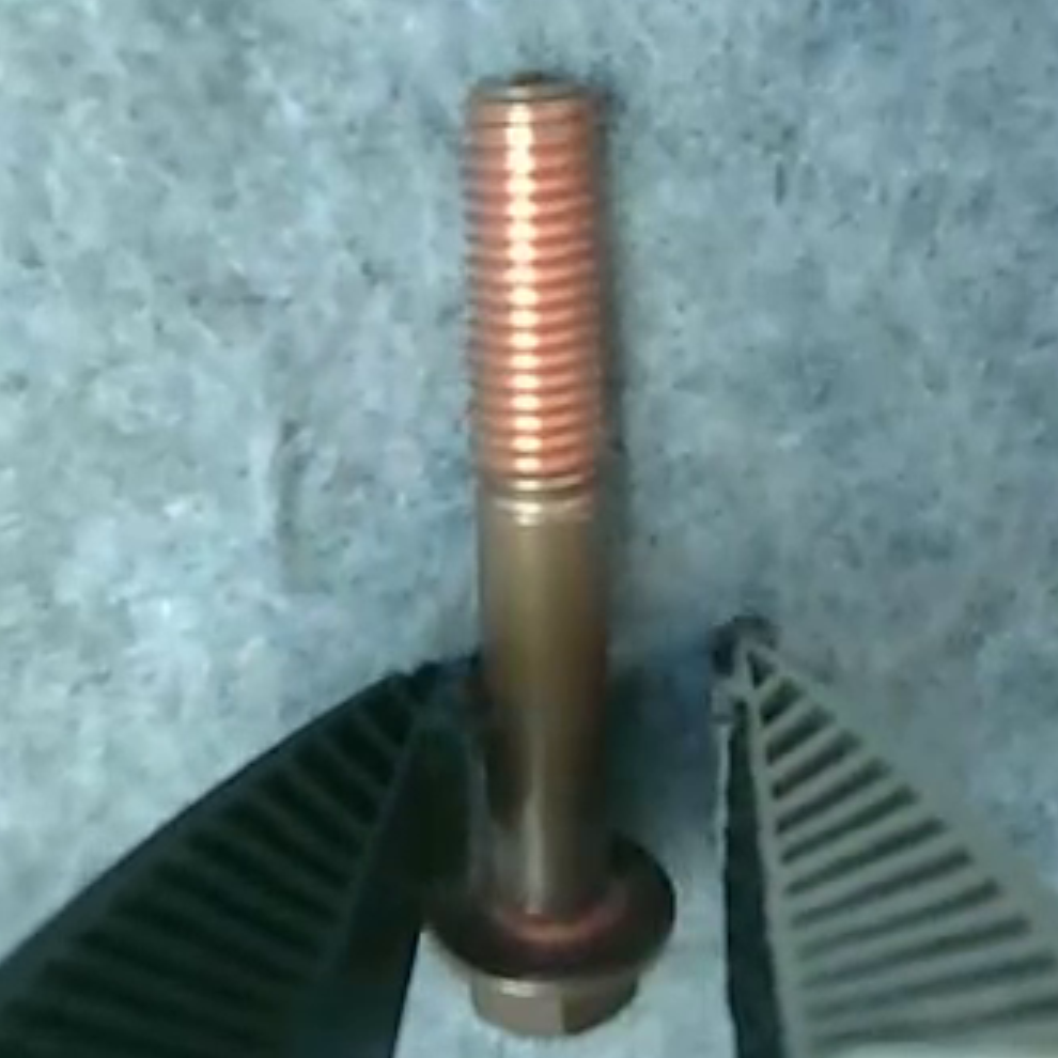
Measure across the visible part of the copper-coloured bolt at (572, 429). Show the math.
Physical span ~ 7.2 cm
Edge pixels: (550, 1031), (585, 90)
Span in the image = sqrt((585 - 550)**2 + (1031 - 90)**2) = 942 px
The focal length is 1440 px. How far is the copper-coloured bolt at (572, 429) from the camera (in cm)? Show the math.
Distance = focal length * physical span / span in the image = 1440 * 7.2 / 942 = 11.0 cm
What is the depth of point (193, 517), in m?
0.109
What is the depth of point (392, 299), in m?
0.104
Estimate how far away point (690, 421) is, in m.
0.113
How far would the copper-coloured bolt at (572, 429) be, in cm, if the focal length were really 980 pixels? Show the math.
Distance = focal length * physical span / span in the image = 980 * 7.2 / 942 = 7.5 cm
